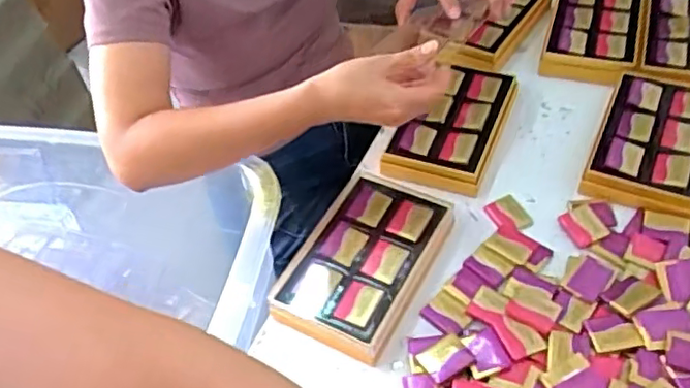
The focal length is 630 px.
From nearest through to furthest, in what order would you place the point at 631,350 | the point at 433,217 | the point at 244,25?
the point at 631,350 < the point at 433,217 < the point at 244,25

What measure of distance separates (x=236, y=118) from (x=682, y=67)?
1.619ft

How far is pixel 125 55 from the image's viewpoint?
0.63 metres

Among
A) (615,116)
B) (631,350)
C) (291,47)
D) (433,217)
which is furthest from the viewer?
(291,47)

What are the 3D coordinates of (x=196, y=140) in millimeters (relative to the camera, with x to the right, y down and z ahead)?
(-142, -51, 602)

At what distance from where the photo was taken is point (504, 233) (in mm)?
613

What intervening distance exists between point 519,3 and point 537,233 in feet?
1.17

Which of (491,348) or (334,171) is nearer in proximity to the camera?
(491,348)

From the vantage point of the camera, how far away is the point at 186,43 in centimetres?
74.1

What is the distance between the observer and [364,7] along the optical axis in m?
1.89

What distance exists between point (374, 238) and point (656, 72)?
14.98 inches

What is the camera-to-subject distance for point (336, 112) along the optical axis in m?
0.56

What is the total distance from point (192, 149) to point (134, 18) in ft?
0.50

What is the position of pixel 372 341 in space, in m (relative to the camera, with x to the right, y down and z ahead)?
(0.023, 0.123, 0.529)

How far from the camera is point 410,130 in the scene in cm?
66.8

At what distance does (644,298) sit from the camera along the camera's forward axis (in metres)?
0.53

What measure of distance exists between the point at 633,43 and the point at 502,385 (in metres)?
0.45

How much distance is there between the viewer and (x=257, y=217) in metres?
0.69

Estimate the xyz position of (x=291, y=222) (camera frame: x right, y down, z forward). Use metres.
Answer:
(-0.074, 0.039, 0.872)

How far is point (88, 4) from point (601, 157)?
1.790 feet

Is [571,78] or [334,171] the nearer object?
[571,78]

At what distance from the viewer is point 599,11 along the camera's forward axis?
2.590 ft

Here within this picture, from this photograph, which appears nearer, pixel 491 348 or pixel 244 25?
pixel 491 348
